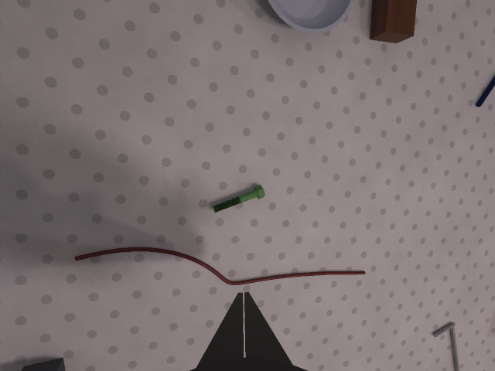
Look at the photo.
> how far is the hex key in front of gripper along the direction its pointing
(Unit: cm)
12.0
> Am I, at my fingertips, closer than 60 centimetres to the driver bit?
Yes.
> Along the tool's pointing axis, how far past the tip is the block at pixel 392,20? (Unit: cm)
6.8
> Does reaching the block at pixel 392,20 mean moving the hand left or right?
right
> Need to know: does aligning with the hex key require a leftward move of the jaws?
No.
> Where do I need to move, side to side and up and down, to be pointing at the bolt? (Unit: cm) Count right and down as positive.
(-0.2, -5.5)
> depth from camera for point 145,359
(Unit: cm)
21.3
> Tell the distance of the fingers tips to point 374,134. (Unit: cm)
18.1
